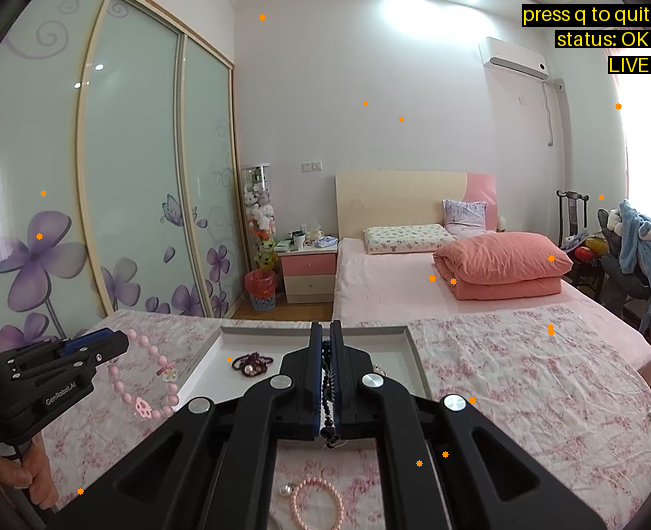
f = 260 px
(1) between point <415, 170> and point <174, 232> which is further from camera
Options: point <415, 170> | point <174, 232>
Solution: point <415, 170>
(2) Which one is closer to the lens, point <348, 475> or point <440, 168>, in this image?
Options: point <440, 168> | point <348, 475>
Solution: point <348, 475>
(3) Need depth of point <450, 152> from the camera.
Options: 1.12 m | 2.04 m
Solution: 2.04 m
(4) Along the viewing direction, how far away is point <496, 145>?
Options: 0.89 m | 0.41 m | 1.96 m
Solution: 1.96 m
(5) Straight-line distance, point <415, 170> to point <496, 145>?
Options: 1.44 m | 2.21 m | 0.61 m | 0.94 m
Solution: 0.94 m
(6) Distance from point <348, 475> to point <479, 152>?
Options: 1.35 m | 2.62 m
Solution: 2.62 m
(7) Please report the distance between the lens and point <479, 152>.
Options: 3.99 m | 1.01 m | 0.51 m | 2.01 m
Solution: 2.01 m
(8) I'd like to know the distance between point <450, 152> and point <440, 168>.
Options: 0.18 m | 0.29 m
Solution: 0.18 m
